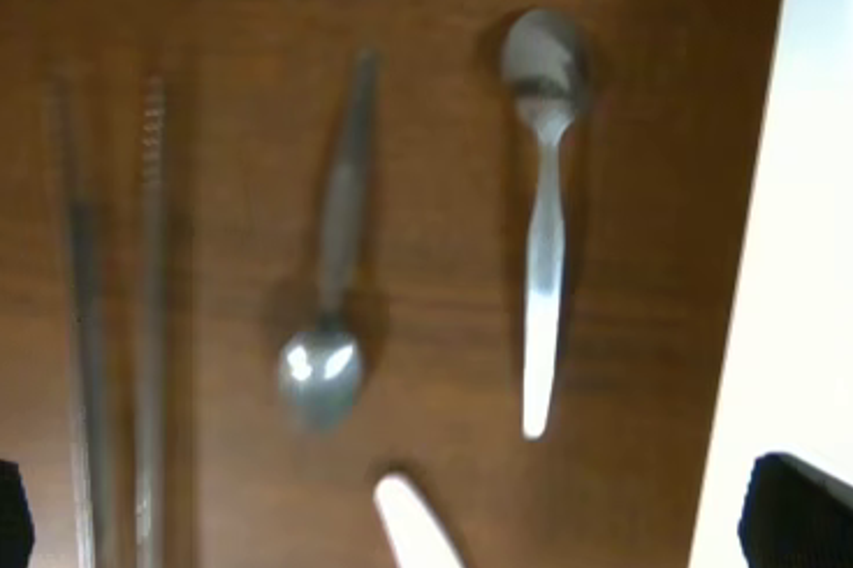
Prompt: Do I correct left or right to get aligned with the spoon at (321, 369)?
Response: left

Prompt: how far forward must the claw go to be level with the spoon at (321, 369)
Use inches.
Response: 5.5 inches

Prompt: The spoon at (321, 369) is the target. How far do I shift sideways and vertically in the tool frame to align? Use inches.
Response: left by 1.0 inches, down by 3.3 inches

